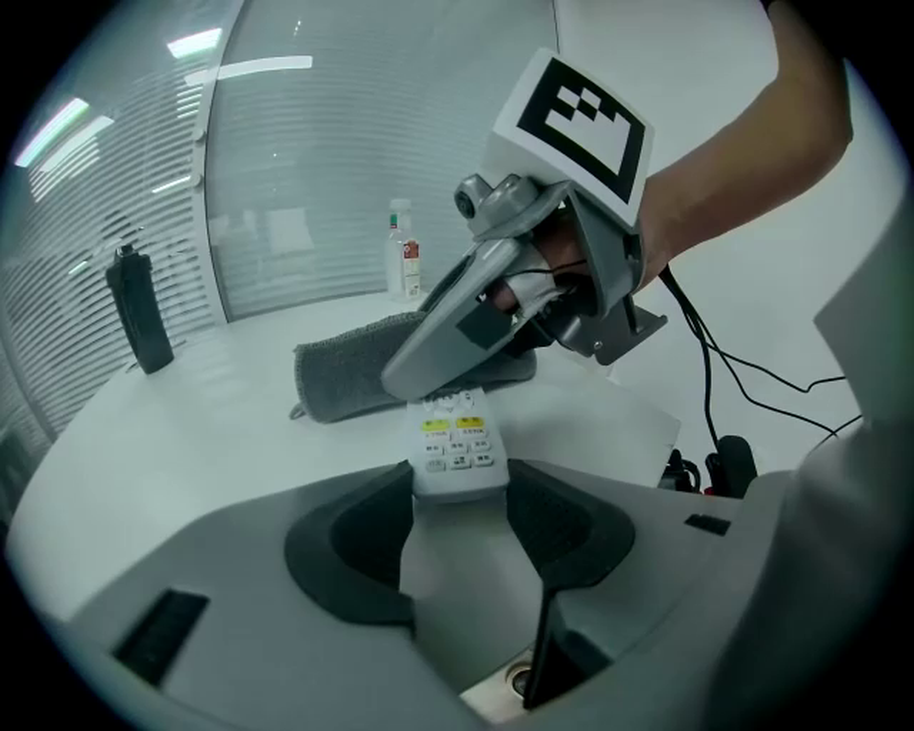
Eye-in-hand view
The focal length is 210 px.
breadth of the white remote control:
0.05 metres
